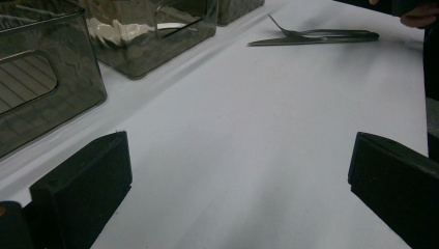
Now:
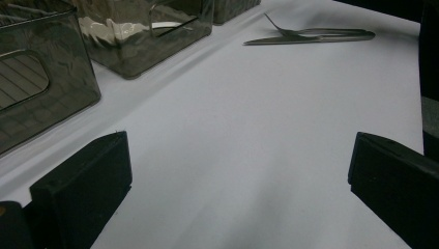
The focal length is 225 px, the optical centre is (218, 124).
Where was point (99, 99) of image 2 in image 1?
[105, 99]
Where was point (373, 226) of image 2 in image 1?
[376, 227]
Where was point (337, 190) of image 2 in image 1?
[340, 190]
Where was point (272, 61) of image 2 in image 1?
[276, 62]
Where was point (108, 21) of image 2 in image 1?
[114, 22]
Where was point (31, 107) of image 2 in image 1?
[39, 106]
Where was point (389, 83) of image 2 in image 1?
[393, 84]
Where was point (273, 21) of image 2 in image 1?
[277, 22]
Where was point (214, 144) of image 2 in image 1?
[218, 144]
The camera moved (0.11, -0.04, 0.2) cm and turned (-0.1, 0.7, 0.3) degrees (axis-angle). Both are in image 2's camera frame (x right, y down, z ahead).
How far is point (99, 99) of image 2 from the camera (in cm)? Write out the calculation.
Match in image 1: (105, 99)
Lens distortion: small
Corrected for the turn = (105, 99) rotated by (0.1, -0.7, -0.3) degrees = (101, 99)
Shift in x = 101 − 99 = 2 px, too small to triangulate
Estimated depth ≈ 19.7 cm
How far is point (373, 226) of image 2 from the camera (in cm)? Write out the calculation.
Match in image 1: (376, 227)
Lens distortion: small
Corrected for the turn = (376, 227) rotated by (0.1, -0.7, -0.3) degrees = (372, 225)
Shift in x = 372 − 373 = -1 px, too small to triangulate
Estimated depth ≈ 14.2 cm
